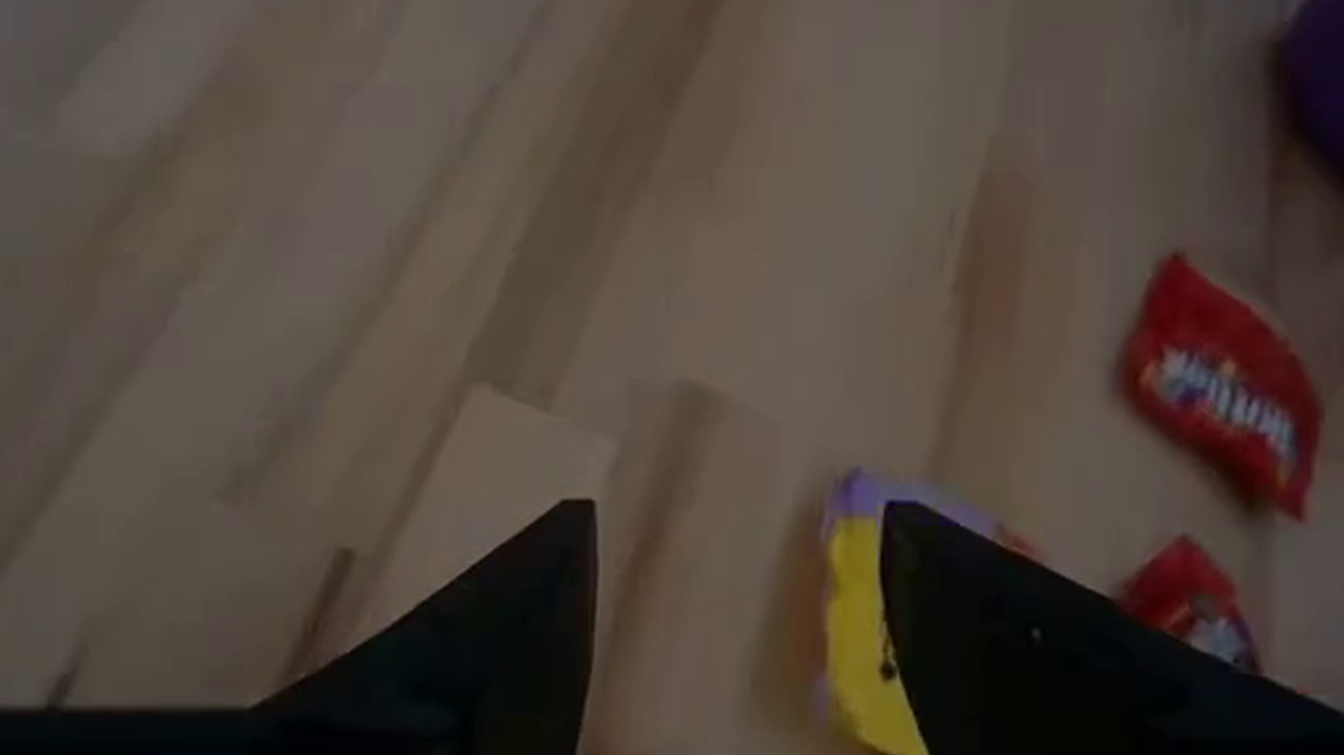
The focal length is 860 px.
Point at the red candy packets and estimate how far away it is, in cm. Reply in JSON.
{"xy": [1224, 385], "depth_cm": 29.9}
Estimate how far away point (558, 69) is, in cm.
25.6
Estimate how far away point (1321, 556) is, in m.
0.304
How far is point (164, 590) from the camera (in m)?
0.181
